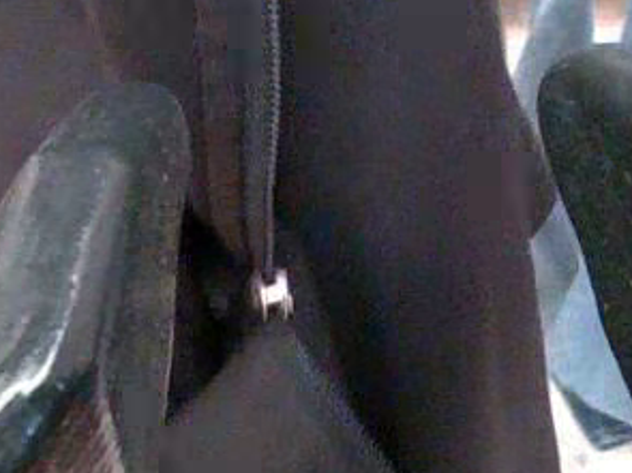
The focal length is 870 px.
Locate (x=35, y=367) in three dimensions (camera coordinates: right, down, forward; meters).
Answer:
(-0.019, 0.008, 0.057)

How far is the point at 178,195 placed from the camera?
0.086m

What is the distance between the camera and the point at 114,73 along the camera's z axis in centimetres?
11.0

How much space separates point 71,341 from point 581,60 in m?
0.061

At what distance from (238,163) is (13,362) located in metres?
0.060

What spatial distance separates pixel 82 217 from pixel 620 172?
0.049 m

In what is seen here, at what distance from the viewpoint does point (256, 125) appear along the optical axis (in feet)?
0.364

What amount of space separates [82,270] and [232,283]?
6.5cm

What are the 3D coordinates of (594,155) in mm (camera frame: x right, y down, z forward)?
(28, -8, 87)

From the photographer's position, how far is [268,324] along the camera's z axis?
12.9 centimetres

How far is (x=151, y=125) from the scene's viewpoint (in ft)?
0.268

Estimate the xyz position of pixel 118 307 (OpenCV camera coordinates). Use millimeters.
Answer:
(-15, 5, 64)

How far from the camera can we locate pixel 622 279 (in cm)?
8.4

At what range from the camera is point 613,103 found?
0.083m

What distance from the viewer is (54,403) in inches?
2.23

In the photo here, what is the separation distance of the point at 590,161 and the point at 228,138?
0.045 metres

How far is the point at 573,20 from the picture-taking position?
2.384 feet
